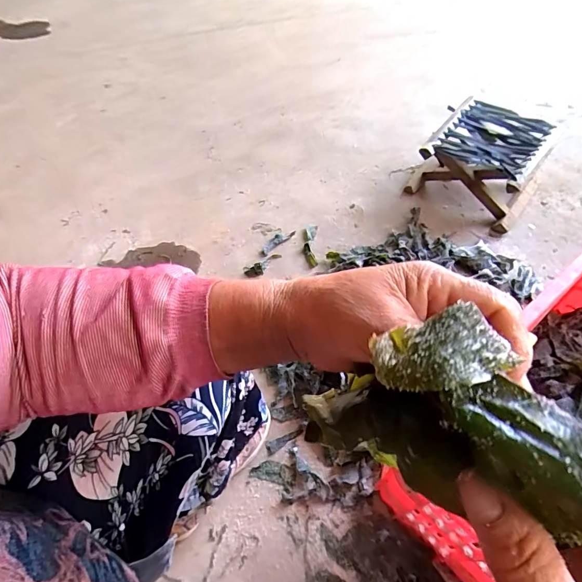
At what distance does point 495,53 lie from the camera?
1.49m

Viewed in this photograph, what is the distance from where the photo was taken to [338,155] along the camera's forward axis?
1.07 metres

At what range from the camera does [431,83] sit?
51.37 inches

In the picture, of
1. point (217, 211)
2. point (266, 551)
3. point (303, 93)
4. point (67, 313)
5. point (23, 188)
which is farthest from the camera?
point (303, 93)

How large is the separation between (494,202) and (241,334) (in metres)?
0.86

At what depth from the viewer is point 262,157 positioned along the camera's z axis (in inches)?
42.85

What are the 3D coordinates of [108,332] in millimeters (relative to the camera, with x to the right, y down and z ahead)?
(-104, 24, 214)

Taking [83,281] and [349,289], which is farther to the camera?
[83,281]

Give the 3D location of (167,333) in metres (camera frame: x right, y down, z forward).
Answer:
(-0.069, 0.024, 0.213)

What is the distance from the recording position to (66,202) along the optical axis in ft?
3.41

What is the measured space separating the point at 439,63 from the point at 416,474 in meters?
1.54

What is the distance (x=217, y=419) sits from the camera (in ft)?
1.04

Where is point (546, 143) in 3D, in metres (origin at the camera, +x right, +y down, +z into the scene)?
(0.556, -0.320, 0.861)

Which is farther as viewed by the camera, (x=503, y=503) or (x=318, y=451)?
(x=318, y=451)

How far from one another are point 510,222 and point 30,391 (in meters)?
0.97

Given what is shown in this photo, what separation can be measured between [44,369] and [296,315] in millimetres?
150

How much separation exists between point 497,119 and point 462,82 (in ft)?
1.64

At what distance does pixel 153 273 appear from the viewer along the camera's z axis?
0.23 m

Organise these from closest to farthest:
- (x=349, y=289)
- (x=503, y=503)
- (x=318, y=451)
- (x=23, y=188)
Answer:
1. (x=503, y=503)
2. (x=349, y=289)
3. (x=318, y=451)
4. (x=23, y=188)

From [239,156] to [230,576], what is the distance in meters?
0.96

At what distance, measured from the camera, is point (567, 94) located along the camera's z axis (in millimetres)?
1271

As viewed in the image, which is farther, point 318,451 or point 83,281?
point 318,451

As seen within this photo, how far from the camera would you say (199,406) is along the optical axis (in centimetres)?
29.9
